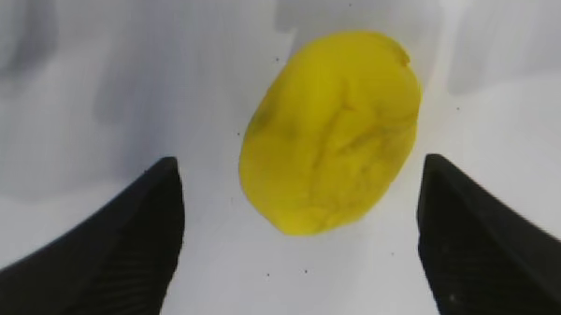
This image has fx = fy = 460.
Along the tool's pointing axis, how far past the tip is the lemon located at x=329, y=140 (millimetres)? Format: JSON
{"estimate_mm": 17}

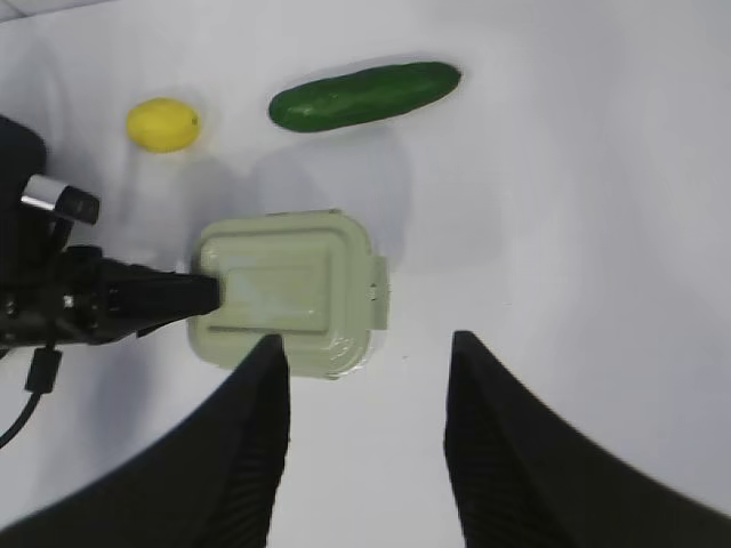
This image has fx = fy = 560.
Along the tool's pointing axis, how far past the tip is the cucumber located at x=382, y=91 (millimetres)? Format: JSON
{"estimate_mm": 403}

